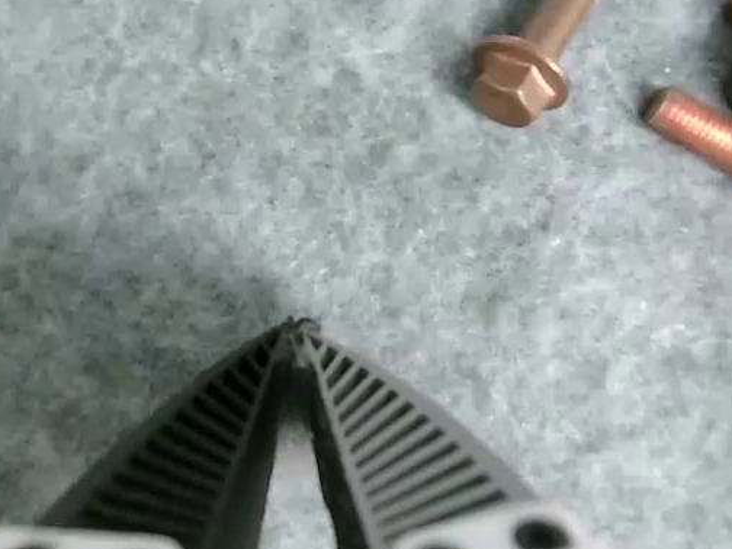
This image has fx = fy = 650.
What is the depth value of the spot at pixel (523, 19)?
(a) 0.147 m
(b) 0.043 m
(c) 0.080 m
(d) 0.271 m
a
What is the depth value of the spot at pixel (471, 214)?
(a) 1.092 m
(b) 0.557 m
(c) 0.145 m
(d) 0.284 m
c
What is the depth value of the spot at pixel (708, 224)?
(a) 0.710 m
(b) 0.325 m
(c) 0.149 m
c
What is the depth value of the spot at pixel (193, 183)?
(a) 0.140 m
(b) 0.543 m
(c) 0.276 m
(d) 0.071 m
a
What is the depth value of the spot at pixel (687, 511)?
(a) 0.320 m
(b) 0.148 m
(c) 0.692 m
b
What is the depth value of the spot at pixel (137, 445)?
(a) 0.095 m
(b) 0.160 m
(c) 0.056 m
a
